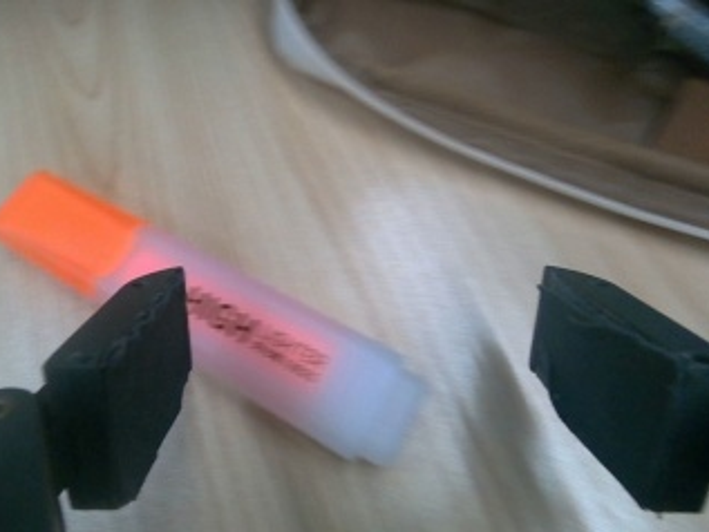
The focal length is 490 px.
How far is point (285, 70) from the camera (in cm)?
16.2
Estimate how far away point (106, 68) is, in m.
0.168
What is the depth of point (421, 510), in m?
0.104
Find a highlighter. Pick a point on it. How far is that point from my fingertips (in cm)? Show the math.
Where the fingertips would meet: at (357, 296), depth: about 11.2 cm
Highlighter: at (314, 372), depth: about 10.8 cm
Ahead = object depth - fingertip depth = 10.8 - 11.2 = -0.4 cm
Right of the fingertips: about -1.0 cm
Down from the fingertips: about 1.7 cm
Total distance = sqrt(ahead^2 + right^2 + down^2) = sqrt((-0.4)^2 + (-1.0)^2 + 1.7^2) = 2.0 cm
